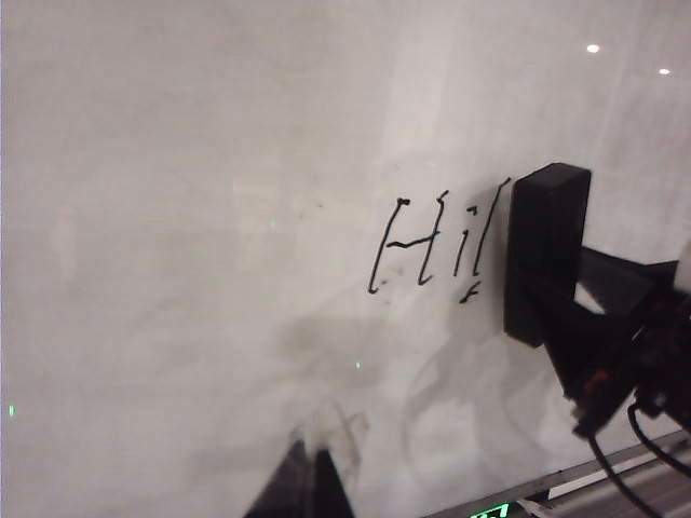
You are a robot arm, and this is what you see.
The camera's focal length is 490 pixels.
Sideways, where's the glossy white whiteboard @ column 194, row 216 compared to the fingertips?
3.1in left
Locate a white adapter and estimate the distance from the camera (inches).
I can't answer that: there isn't a white adapter in the photo.
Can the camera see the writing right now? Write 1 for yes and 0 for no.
1
